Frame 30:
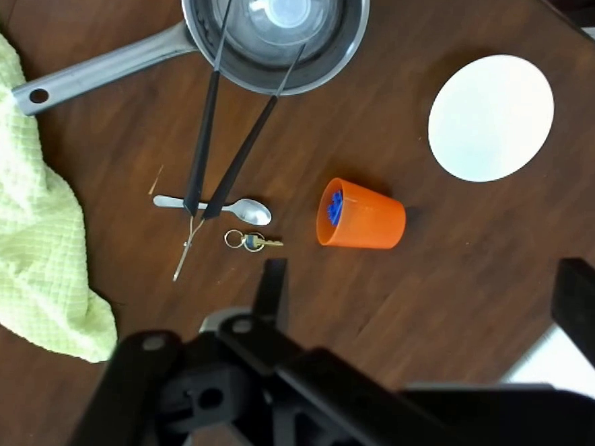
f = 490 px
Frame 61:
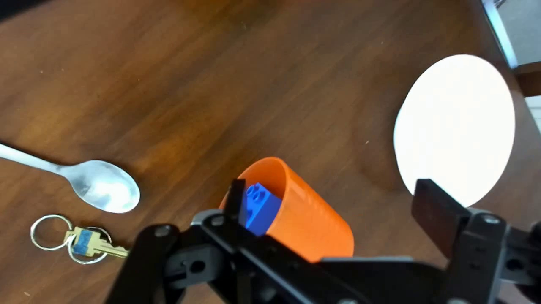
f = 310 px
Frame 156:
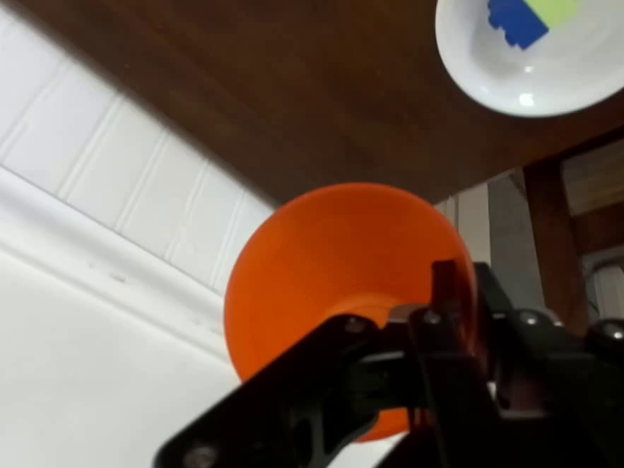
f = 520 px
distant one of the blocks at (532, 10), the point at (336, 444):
the blocks at (532, 10)
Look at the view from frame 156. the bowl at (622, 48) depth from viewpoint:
11.7 inches
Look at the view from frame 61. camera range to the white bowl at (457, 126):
11.4 inches
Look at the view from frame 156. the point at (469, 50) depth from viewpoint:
12.6 inches
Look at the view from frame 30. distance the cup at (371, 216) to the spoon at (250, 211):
5.6 inches
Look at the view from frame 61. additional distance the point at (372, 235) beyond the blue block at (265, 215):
3.6 inches
